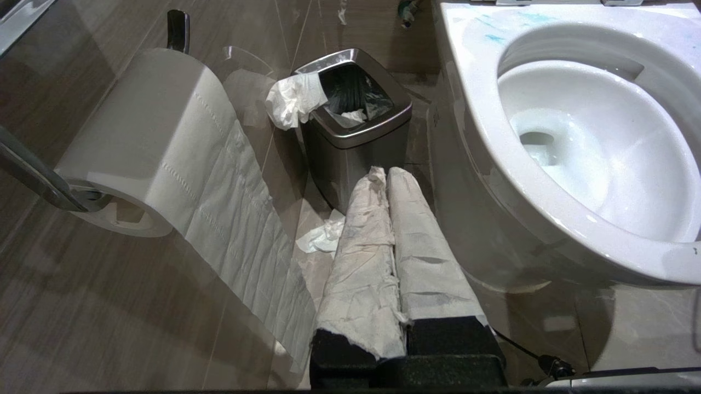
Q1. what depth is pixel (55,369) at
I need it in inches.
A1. 9.4 in

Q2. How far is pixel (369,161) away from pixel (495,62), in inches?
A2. 11.0 in

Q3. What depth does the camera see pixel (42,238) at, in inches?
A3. 8.8 in

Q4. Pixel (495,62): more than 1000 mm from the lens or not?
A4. No

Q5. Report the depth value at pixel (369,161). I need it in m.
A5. 0.701 m

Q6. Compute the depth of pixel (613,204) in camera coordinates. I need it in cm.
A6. 53.7 cm

